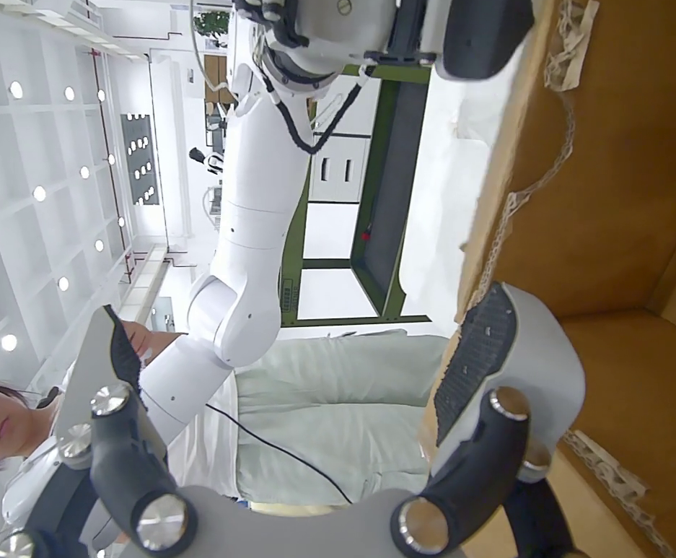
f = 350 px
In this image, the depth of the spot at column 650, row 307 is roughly 25 cm.
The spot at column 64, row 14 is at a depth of 432 cm.
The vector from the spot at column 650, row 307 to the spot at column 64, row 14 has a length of 694 cm.
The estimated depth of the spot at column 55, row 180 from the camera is 516 cm.
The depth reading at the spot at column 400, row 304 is 101 cm.
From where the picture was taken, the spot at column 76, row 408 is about 8 cm away.
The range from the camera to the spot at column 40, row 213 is 486 cm.
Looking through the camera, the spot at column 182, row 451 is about 63 cm away.
